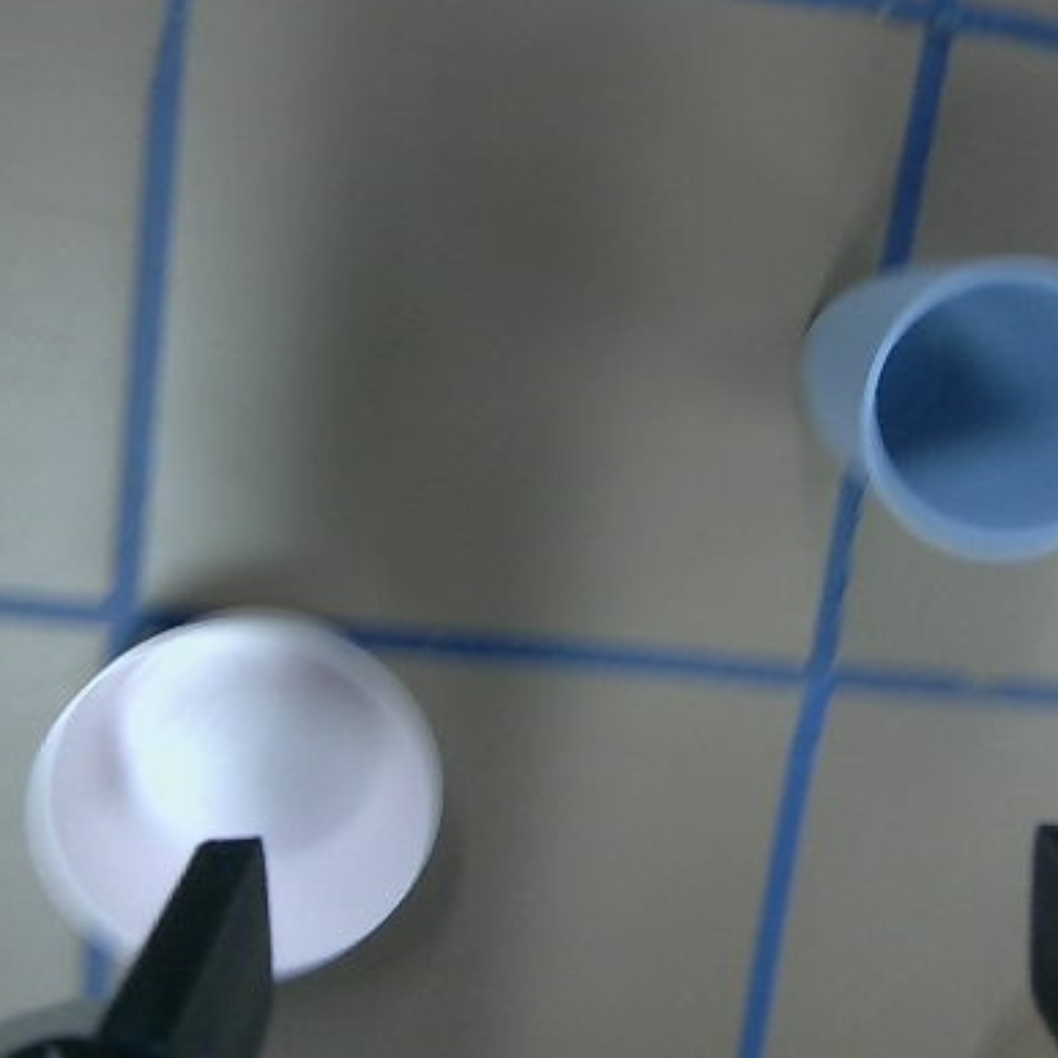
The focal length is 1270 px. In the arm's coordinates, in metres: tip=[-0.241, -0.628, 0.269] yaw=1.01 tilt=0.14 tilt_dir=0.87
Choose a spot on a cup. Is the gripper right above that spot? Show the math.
Cup: at (982, 389)
Spot straight below the gripper: (473, 473)
Offset right in the picture ≈ 0.166 m
Offset up in the picture ≈ 0.026 m
Picture right, in the arm's axes = (cos(yaw), sin(yaw)) = (cos(1.01), sin(1.01)) = (0.532, 0.847)
Picture up, in the arm's axes = (-sin(yaw), cos(yaw)) = (-0.847, 0.532)
Move = offset right × picture right + offset up × picture up = 0.166 × (0.532, 0.847) + 0.026 × (-0.847, 0.532) = (0.066, 0.154) m
New position = tip + move = (-0.241, -0.628) + (0.066, 0.154) = (-0.175, -0.474) m
Distance to move = √(0.066² + 0.154²) = 0.168 m
Lined up (within 0.02 m)? 0.168 ≥ 0.02, so no
